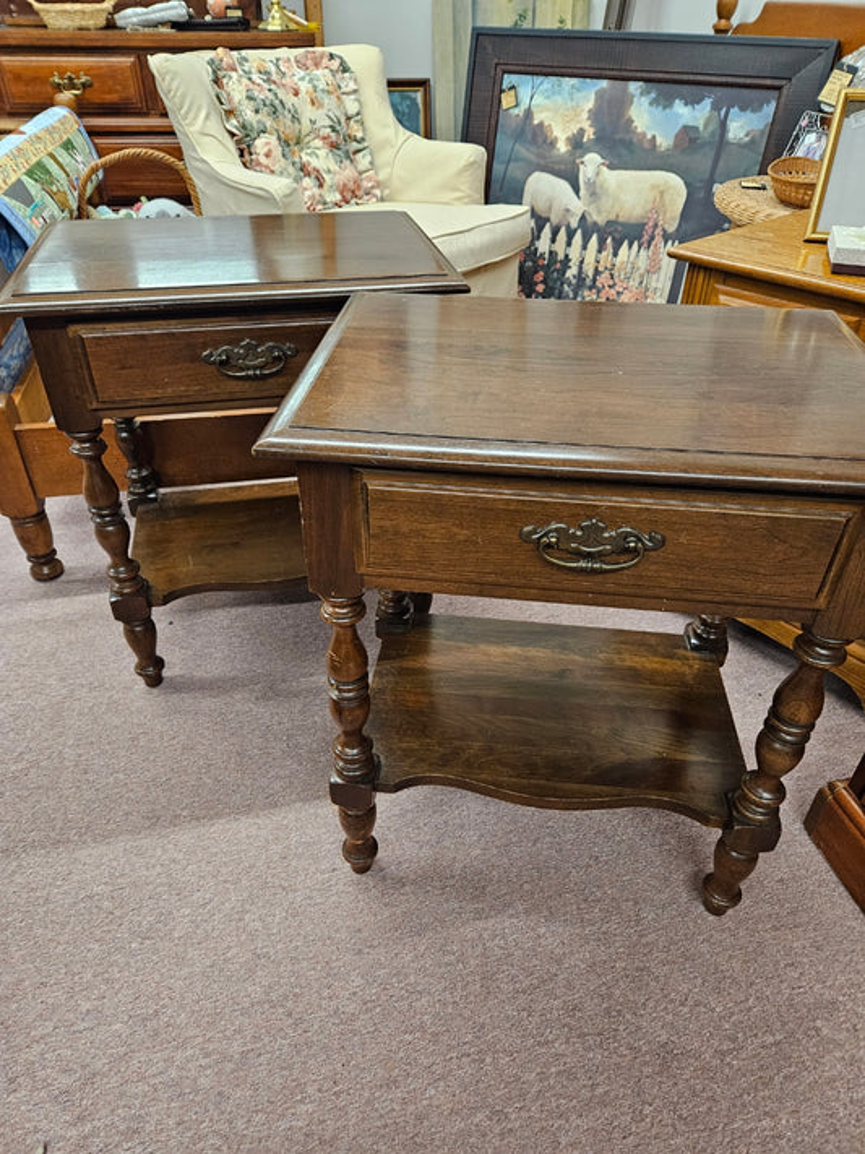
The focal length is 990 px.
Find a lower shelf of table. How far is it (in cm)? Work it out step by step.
Location: (555, 718)
Endpoints: (374, 692), (737, 740)
Size in the image = √((737 − 374)² + (740 − 692)²) = 366 px
True size ≈ 49.9 cm
Depth = focal length × true size ÷ size in the image = 990 × 49.9 ÷ 366 = 135.0 cm
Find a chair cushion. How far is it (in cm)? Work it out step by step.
Location: (468, 229)
Endpoints: (346, 210), (528, 241)
Size in the image = √((528 − 346)² + (241 − 210)²) = 185 px
True size ≈ 43.7 cm
Depth = focal length × true size ÷ size in the image = 990 × 43.7 ÷ 185 = 233.9 cm
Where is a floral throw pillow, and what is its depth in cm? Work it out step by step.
Location: (299, 122)
Endpoints: (226, 49), (374, 200)
Size in the image = √((374 − 226)² + (200 − 49)²) = 211 px
True size ≈ 52.2 cm
Depth = focal length × true size ÷ size in the image = 990 × 52.2 ÷ 211 = 244.9 cm
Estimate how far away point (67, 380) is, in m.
1.310
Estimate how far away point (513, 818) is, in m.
1.437
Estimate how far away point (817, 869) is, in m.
1.376
